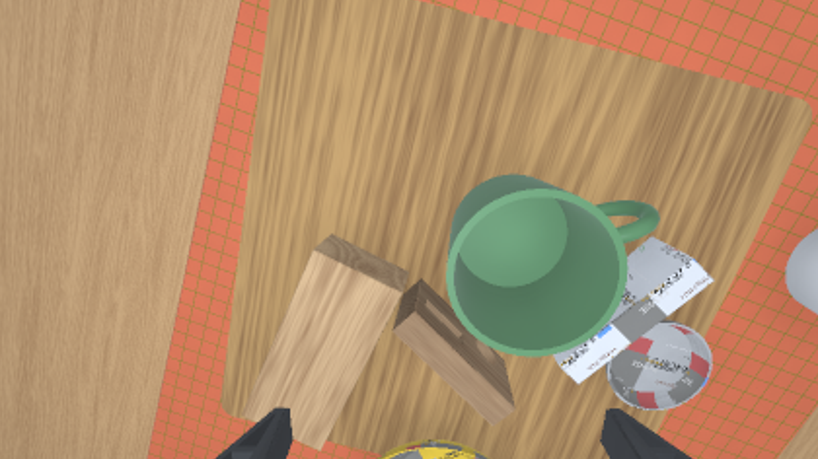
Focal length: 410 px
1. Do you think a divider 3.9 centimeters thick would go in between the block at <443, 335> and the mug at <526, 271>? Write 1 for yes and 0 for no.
0
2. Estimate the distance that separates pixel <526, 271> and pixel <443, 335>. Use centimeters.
8.9 centimeters.
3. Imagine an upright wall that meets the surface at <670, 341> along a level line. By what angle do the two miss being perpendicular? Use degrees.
1 deg.
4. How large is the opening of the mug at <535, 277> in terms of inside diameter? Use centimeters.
8.8 centimeters.
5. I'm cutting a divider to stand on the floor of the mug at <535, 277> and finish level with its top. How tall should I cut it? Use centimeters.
9.4 centimeters.
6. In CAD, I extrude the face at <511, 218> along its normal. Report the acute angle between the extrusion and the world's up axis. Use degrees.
0 deg.
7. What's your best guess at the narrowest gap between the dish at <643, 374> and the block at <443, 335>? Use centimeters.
7.7 centimeters.
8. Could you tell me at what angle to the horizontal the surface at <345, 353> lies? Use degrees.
0 deg.
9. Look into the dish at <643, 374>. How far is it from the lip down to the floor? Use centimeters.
1.4 centimeters.
